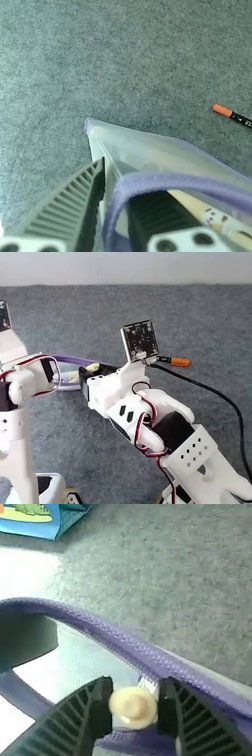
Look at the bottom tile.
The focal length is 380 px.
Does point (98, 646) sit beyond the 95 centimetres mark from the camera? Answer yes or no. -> No.
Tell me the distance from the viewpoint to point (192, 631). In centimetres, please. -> Somewhere near 36.5 centimetres.
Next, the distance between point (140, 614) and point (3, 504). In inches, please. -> Looks like 11.5 inches.
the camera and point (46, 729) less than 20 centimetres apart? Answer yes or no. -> Yes.
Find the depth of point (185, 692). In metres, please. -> The depth is 0.124 metres.
